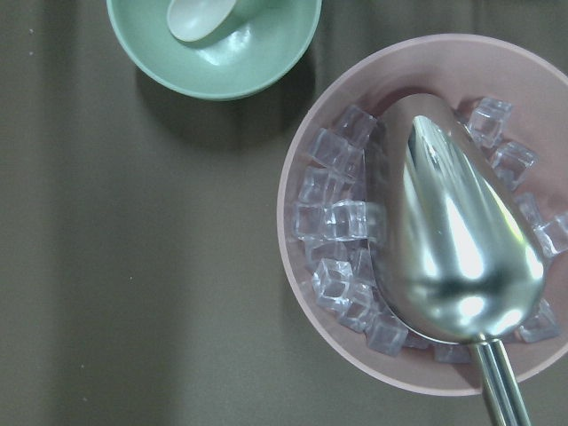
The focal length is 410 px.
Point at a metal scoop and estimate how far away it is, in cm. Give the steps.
Pixel: (462, 280)
Edges: (392, 311), (525, 220)
Size in pixels = √((525 - 392)² + (311 - 220)²) = 161 px
Actual size ≈ 9.0 cm
Distance = focal length × actual size / size in pixels = 410 × 9.0 / 161 = 22.9 cm
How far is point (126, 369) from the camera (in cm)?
31.2
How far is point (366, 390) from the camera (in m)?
0.322
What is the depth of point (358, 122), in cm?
26.8
